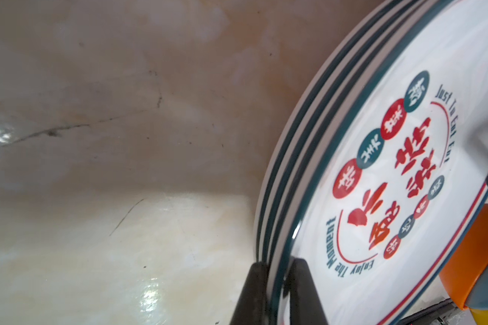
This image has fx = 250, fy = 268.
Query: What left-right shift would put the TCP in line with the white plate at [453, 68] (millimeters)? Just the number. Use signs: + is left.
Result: -88
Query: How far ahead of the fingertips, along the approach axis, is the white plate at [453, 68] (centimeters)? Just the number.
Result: 6.0
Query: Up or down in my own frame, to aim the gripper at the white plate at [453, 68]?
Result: up
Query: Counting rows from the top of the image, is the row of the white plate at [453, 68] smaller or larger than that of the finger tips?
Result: smaller
